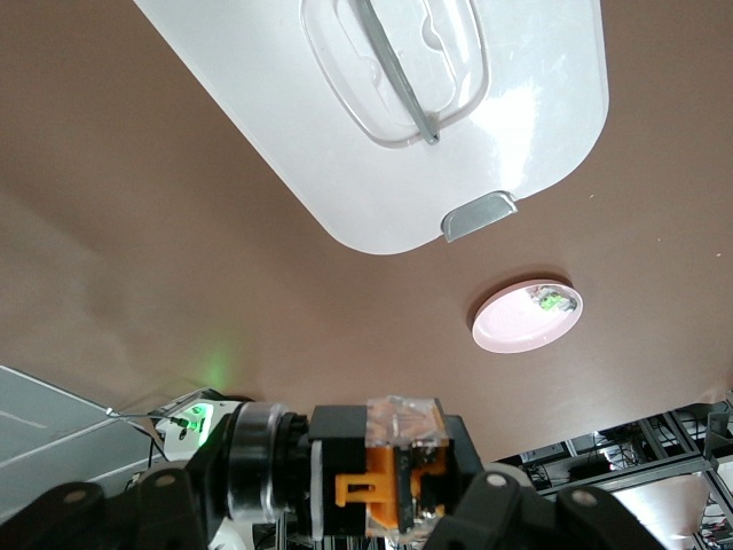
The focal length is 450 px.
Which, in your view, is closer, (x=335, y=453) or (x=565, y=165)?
(x=335, y=453)

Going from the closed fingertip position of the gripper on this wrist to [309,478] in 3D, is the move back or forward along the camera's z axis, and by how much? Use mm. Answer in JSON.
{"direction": "back", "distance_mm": 41}

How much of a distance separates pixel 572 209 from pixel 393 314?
11.99 inches

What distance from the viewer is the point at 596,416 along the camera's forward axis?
3.686ft

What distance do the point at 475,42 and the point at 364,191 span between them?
0.422ft

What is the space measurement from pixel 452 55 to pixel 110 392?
807 mm

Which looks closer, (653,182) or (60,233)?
(60,233)

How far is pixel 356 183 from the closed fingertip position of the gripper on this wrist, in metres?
0.224

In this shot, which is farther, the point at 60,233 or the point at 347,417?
the point at 60,233

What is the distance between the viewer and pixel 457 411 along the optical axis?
101.0 cm

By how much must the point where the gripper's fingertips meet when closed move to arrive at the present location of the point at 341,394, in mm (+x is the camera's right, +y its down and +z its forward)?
(-46, 168, 728)

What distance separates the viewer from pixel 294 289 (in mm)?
650

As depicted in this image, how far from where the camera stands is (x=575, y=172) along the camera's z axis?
21.67 inches

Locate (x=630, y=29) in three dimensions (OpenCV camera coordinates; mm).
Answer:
(255, -245, 431)

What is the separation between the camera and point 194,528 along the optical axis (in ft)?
0.286

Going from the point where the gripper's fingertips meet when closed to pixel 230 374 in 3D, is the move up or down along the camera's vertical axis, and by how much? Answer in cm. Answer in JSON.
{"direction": "down", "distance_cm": 10.6}

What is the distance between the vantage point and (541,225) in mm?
609

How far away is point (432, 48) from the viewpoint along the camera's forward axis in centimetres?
27.6

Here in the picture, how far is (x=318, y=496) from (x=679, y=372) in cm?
114.1

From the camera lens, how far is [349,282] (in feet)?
2.132

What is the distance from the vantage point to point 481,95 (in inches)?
11.87

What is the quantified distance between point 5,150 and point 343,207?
370 millimetres

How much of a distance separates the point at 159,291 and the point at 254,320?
0.143 meters

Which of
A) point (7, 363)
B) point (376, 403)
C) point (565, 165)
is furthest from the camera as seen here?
point (7, 363)

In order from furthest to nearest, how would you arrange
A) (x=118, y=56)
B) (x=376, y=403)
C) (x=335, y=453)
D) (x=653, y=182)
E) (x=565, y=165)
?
(x=653, y=182) > (x=118, y=56) > (x=565, y=165) > (x=376, y=403) > (x=335, y=453)

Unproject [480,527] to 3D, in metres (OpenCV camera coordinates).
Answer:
(0.022, 0.049, 0.088)

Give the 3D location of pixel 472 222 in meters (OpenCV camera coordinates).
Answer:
(0.087, -0.048, 0.376)
